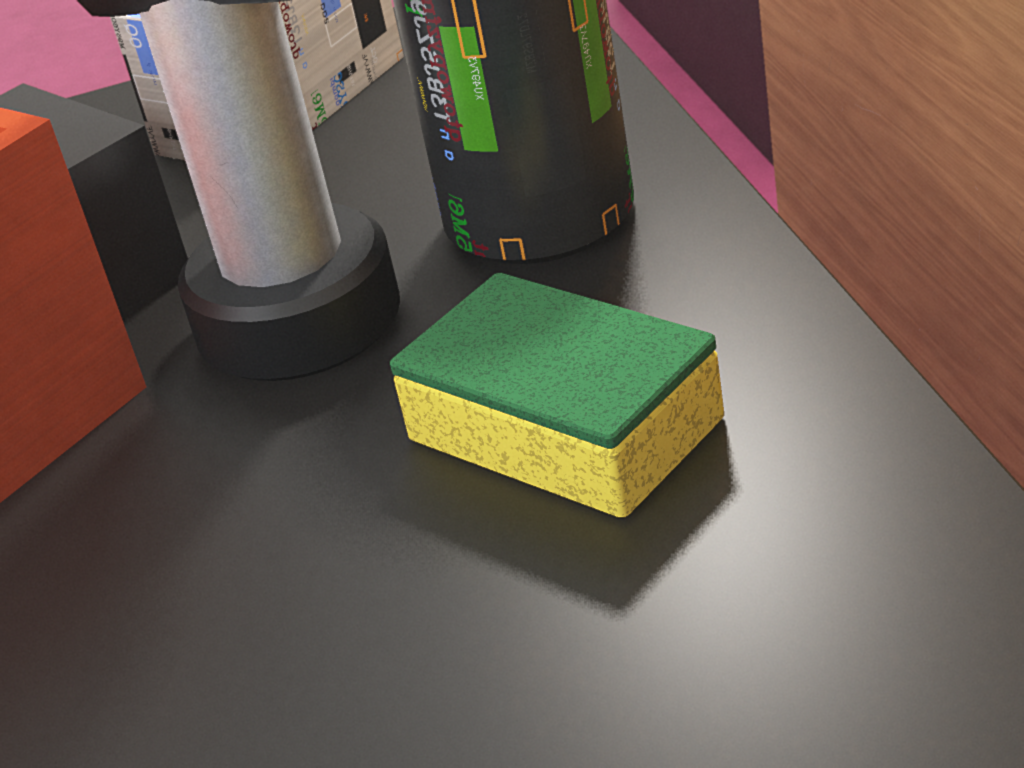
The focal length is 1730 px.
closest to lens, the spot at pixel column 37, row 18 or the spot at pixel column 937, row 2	The spot at pixel column 937, row 2
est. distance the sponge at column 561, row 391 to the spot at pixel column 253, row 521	12.0 centimetres
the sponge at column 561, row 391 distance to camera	57.7 centimetres
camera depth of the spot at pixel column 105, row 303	65.9 centimetres
